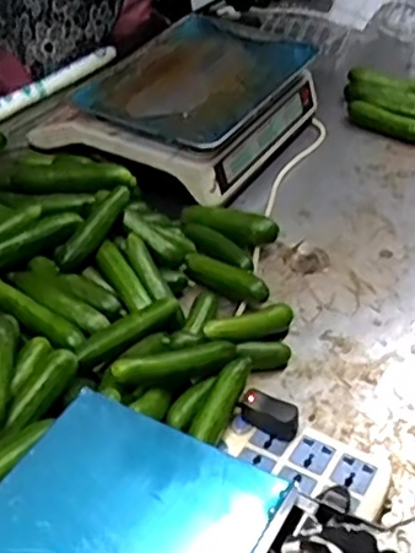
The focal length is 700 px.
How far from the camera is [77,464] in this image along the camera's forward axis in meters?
0.472

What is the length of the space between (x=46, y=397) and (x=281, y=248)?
1.291ft

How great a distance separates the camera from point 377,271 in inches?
33.86

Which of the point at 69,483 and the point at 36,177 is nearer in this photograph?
the point at 69,483

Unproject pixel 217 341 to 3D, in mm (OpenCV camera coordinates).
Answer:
(10, 65, 704)

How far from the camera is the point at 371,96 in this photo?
1.118 m

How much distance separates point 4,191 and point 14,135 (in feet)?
0.609

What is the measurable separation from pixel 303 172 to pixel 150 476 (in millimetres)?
629

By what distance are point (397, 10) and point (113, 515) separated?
114.5 cm

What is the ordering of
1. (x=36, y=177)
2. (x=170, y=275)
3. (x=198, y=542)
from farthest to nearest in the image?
(x=36, y=177)
(x=170, y=275)
(x=198, y=542)

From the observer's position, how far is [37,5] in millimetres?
1164

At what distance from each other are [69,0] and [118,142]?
33.0 cm

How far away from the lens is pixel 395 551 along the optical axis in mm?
308

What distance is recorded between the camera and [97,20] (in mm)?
1187

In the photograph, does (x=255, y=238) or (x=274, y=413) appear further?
(x=255, y=238)

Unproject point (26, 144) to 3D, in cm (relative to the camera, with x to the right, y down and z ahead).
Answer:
(-26.4, -19.2, 108.3)

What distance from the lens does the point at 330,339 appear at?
0.777m

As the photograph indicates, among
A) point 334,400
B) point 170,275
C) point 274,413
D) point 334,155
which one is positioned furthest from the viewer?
point 334,155

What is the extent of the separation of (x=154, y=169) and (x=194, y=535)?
0.597 meters

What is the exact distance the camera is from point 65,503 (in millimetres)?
451

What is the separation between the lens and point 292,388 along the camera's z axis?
2.407ft

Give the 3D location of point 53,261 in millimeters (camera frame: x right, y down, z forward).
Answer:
(-173, -15, 814)
